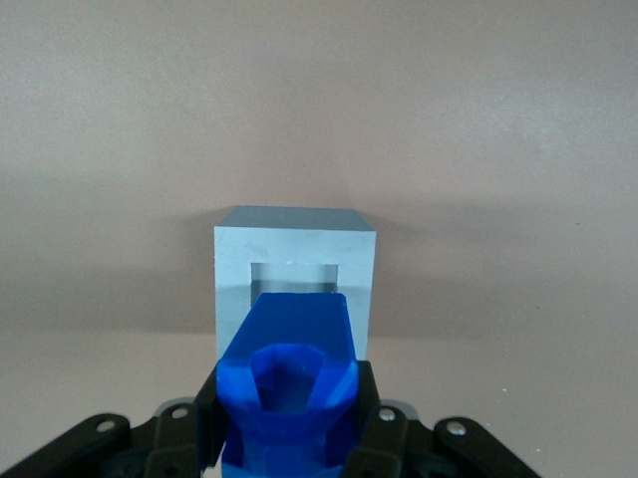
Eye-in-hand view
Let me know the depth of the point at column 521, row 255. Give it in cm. 31.1 cm, roughly.
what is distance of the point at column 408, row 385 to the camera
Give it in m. It's about 0.331 m away.
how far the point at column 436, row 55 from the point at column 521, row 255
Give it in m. Close to 0.170 m.
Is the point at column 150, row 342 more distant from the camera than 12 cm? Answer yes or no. yes
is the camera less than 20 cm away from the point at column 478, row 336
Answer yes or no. no
